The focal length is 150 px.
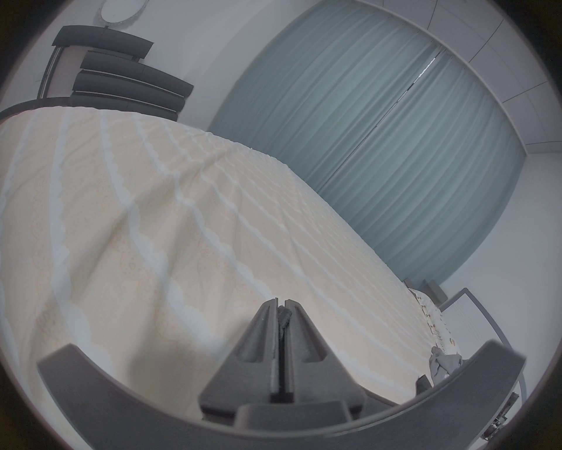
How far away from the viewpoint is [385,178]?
1147 millimetres

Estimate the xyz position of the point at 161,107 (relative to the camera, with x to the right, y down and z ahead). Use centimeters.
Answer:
(-115.3, -114.3, 99.4)

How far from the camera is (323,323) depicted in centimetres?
17.8

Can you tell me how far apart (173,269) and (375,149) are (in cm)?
153.9

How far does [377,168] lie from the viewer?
115.2cm

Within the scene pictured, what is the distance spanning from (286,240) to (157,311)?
22.1 cm

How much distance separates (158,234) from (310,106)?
5.439ft

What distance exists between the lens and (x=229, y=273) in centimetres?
14.8

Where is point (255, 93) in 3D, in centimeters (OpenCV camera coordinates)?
(-27.8, -150.4, 138.4)

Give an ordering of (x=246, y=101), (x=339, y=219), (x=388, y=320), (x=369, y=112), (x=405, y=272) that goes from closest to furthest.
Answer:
1. (x=388, y=320)
2. (x=339, y=219)
3. (x=369, y=112)
4. (x=405, y=272)
5. (x=246, y=101)

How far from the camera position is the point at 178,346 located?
0.239 feet

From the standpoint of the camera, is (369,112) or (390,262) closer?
(369,112)

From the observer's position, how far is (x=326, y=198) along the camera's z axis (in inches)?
54.60

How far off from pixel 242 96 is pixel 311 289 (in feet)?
6.920

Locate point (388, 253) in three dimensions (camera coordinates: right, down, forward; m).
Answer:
(1.066, 0.279, 1.291)

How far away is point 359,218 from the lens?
1313 mm

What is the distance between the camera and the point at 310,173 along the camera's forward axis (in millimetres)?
1392

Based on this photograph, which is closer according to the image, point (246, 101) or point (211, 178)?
point (211, 178)

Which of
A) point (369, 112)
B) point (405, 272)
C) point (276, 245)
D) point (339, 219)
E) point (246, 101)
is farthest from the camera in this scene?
point (246, 101)

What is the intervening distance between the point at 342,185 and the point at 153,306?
57.21 inches

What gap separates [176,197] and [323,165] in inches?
54.36

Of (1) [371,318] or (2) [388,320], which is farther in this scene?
(2) [388,320]

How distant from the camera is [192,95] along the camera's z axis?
3.986 ft
